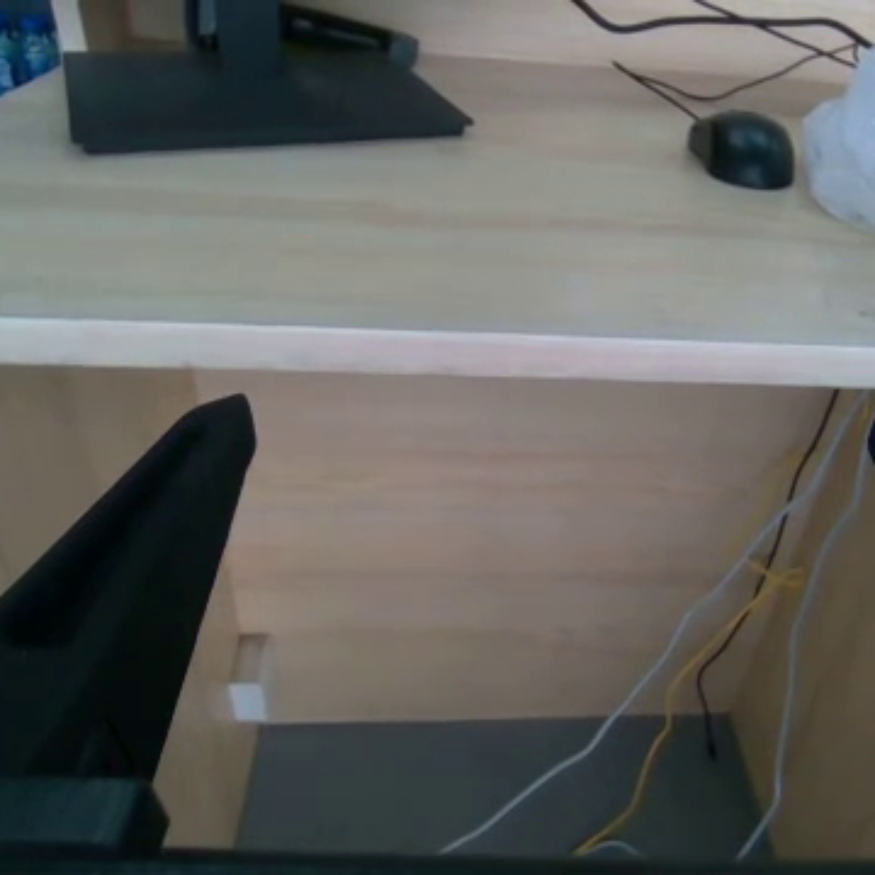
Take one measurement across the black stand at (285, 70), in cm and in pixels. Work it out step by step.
Actual size ~ 22.4 cm
Endpoints: (67, 81), (414, 64)
Size in the image = sqrt((414 - 67)**2 + (81 - 64)**2) = 347 px
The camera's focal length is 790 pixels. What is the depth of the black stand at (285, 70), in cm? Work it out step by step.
Depth = focal length * actual size / size in the image = 790 * 22.4 / 347 = 51.0 cm
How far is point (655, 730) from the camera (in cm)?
120.4
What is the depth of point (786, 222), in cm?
41.9
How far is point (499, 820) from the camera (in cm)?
111.1
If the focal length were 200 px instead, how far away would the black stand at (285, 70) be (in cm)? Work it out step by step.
Depth = focal length * actual size / size in the image = 200 * 22.4 / 347 = 12.9 cm
